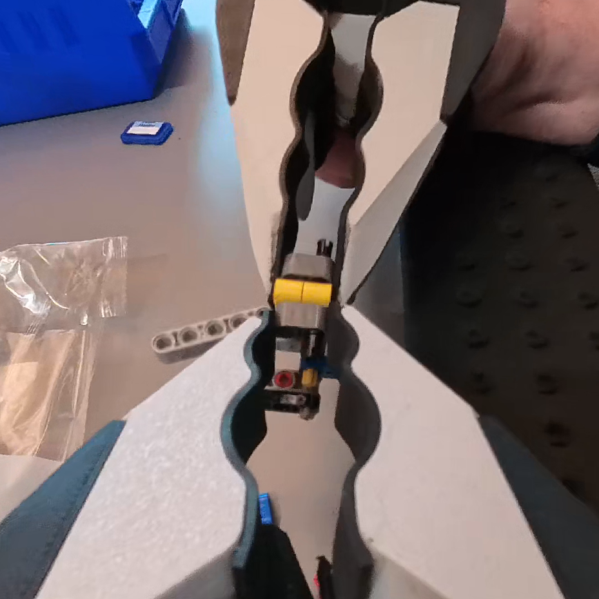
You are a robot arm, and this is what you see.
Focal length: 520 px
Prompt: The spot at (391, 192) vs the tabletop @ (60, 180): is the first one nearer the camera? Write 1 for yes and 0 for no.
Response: 1

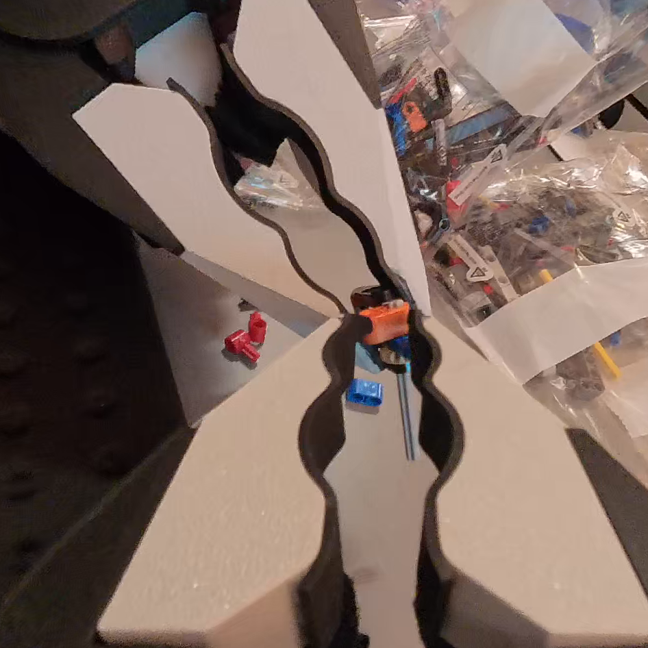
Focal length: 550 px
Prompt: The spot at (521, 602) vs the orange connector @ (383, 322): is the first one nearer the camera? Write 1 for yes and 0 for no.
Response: 1

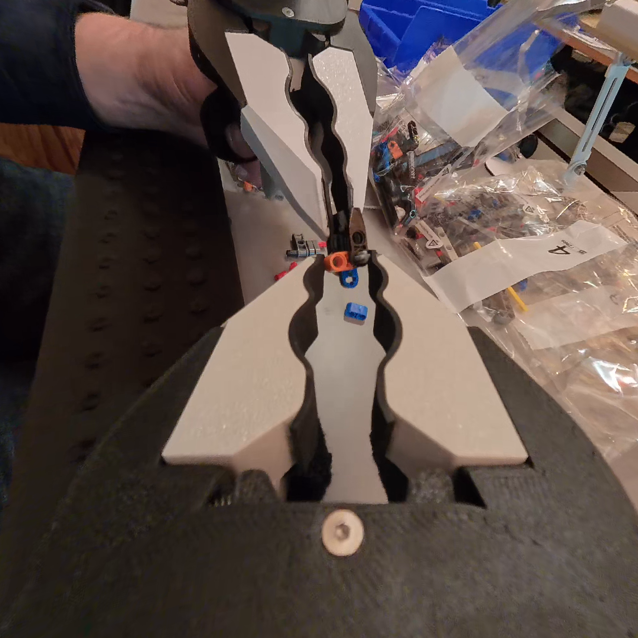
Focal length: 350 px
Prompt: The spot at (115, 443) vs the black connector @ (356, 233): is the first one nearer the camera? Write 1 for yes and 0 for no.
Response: 1

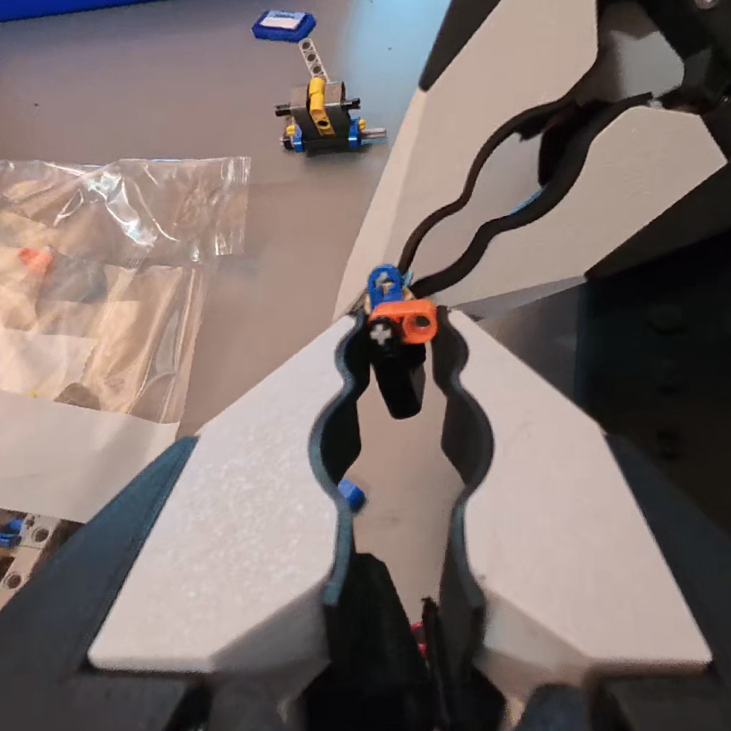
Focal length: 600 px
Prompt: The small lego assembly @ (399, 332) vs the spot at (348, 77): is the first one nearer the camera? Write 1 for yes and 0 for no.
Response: 1

